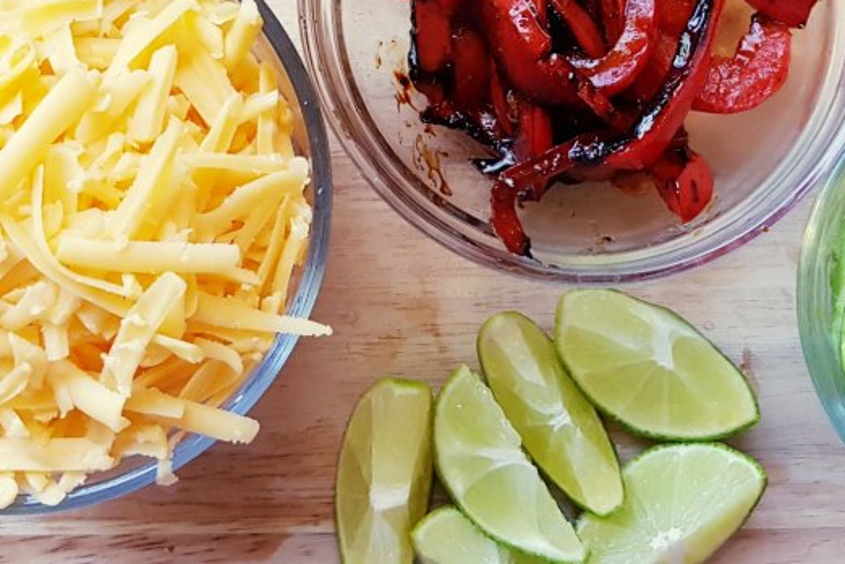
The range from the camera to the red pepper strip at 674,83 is 44.5 cm.
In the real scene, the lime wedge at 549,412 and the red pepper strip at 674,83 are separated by 10.1 cm, point to point.
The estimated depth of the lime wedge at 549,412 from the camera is 49.4 cm.
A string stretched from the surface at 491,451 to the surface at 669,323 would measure 5.7 cm.
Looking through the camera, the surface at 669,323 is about 49.4 cm away.
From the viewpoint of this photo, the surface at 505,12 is 44.6 cm away.
